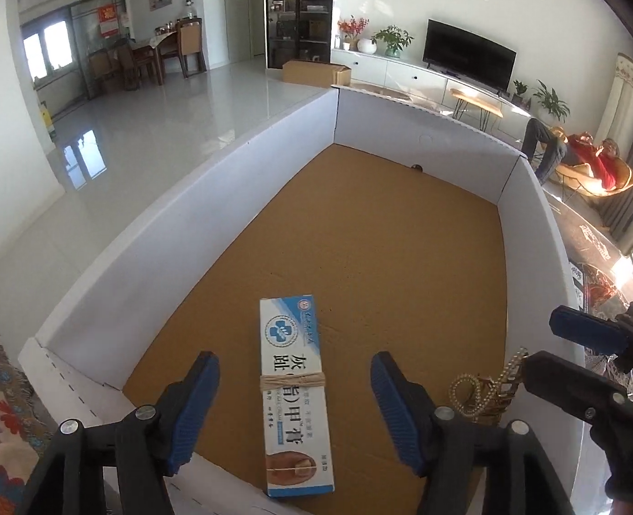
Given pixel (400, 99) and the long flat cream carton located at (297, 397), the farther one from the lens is pixel (400, 99).
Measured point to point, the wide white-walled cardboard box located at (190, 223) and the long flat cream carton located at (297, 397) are 6.2 inches apart.
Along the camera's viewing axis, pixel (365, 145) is 16.4 inches out.
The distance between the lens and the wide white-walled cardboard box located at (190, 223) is 8.4 inches.
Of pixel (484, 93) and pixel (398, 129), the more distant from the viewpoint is pixel (484, 93).
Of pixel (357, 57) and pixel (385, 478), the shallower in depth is pixel (385, 478).
